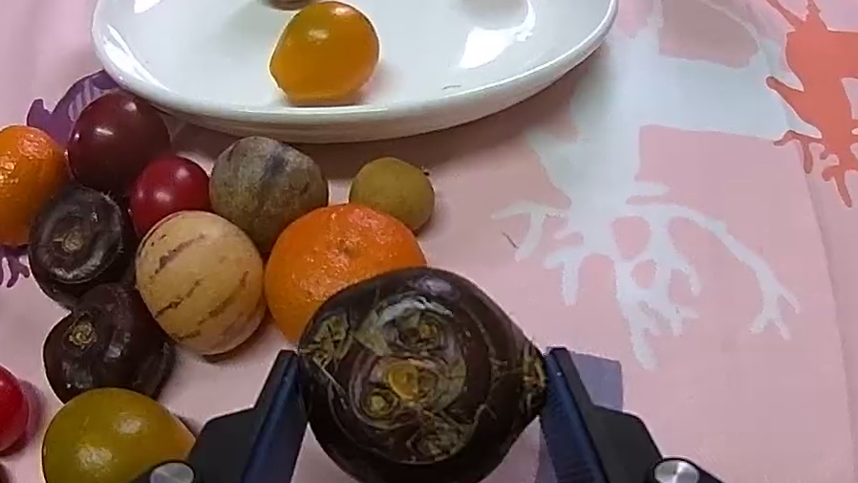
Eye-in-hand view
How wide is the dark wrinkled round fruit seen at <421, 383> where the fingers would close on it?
Approx. 0.045 m.

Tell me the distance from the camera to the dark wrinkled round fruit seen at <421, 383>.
Approx. 0.100 m.

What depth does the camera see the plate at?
Approx. 0.272 m.

